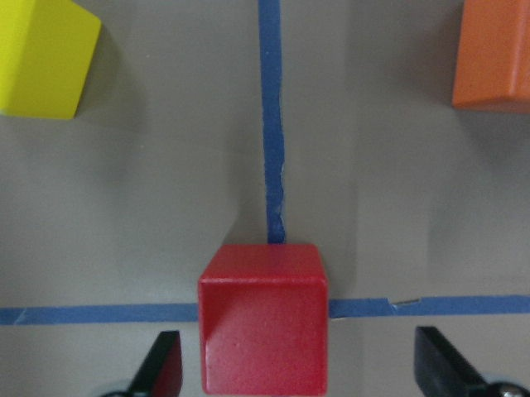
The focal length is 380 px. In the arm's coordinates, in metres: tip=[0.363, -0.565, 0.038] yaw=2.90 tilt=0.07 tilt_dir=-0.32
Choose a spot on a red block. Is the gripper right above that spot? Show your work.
Red block: at (263, 293)
Where the gripper would land: (295, 339)
Offset right in the picture ≈ -0.012 m
Offset up in the picture ≈ 0.025 m
Picture right, in the arm's axes = (cos(yaw), sin(yaw)) = (cos(2.90), sin(2.90)) = (-0.971, 0.239)
Picture up, in the arm's axes = (-sin(yaw), cos(yaw)) = (-0.239, -0.971)
Move = offset right × picture right + offset up × picture up = -0.012 × (-0.971, 0.239) + 0.025 × (-0.239, -0.971) = (0.006, -0.027) m
Target = tip + move = (0.363, -0.565) + (0.006, -0.027) = (0.369, -0.592) m
Length of the move = √(0.006² + (-0.027)²) = 0.028 m
Lined up (within 0.02 m)? 0.028 ≥ 0.02, so no
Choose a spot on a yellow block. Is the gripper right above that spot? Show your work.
Yellow block: at (48, 36)
Where the gripper would land: (295, 339)
Offset right in the picture ≈ -0.094 m
Offset up in the picture ≈ 0.123 m
Picture right, in the arm's axes = (cos(yaw), sin(yaw)) = (cos(2.90), sin(2.90)) = (-0.971, 0.239)
Picture up, in the arm's axes = (-sin(yaw), cos(yaw)) = (-0.239, -0.971)
Move = offset right × picture right + offset up × picture up = -0.094 × (-0.971, 0.239) + 0.123 × (-0.239, -0.971) = (0.062, -0.142) m
Target = tip + move = (0.363, -0.565) + (0.062, -0.142) = (0.425, -0.707) m
Length of the move = √(0.062² + (-0.142)²) = 0.155 m
Lined up (within 0.02 m)? 0.155 ≥ 0.02, so no
